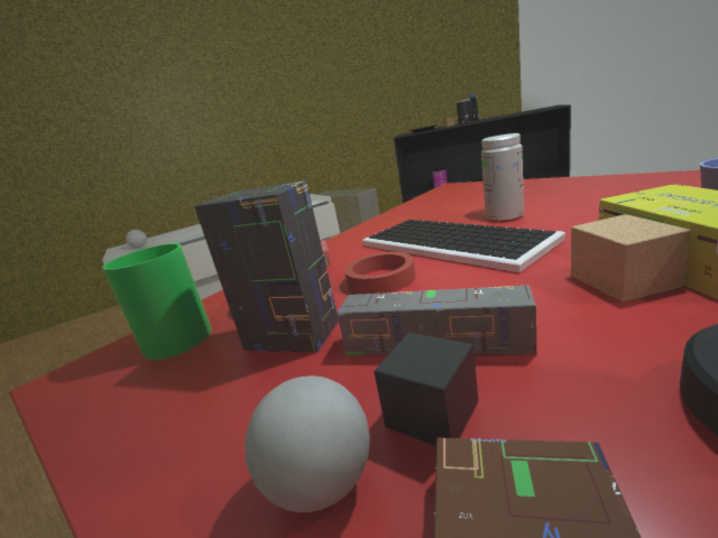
The depth gap between the ball at (x=306, y=444) and the farther keyboard at (x=468, y=243) is 36.2 centimeters.
The picture puts the mug at (x=159, y=300) at a depth of 41.7 centimeters.
From the keyboard at (x=468, y=243) to the mug at (x=159, y=300) it is 41.3 centimeters.
The camera sees the spot at (x=489, y=488) at a depth of 18.8 centimeters.
In the real scene, the jar at (x=503, y=177) and the spot at (x=434, y=315) are separated by 40.9 centimeters, point to point.
From the viewpoint of this photo, the jar at (x=503, y=177) is 64.2 centimeters away.
Going straight from the ball at (x=306, y=444) to the spot at (x=526, y=300) covers 21.3 centimeters.
